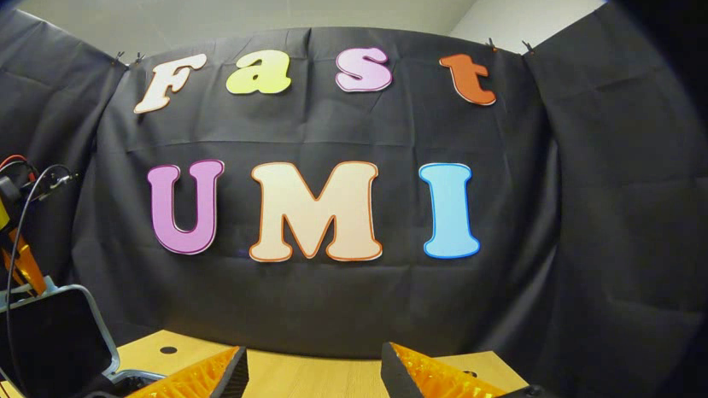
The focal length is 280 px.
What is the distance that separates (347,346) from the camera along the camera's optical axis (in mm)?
681

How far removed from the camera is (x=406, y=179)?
790 millimetres

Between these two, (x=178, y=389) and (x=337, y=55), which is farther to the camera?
(x=337, y=55)

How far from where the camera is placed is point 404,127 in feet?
2.757

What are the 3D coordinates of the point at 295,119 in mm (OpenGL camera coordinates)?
(-180, 295, -825)

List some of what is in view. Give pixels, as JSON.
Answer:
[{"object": "raised suitcase lid", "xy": [44, 342]}]

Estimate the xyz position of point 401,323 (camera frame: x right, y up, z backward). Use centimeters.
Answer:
(14.8, -39.2, -69.0)

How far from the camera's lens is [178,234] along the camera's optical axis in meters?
0.692

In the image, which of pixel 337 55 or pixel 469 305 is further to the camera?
pixel 337 55

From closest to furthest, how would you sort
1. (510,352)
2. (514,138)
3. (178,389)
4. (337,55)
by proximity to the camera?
(178,389) → (510,352) → (514,138) → (337,55)

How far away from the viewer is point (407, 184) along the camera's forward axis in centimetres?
78.5

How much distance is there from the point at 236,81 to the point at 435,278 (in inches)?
39.23

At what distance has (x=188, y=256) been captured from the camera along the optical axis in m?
0.693

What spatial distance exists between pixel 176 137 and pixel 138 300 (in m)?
0.670

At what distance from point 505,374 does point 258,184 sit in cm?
95.2

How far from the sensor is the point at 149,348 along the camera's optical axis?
541 mm

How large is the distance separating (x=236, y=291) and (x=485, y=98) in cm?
113.4

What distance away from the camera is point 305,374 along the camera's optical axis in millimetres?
574
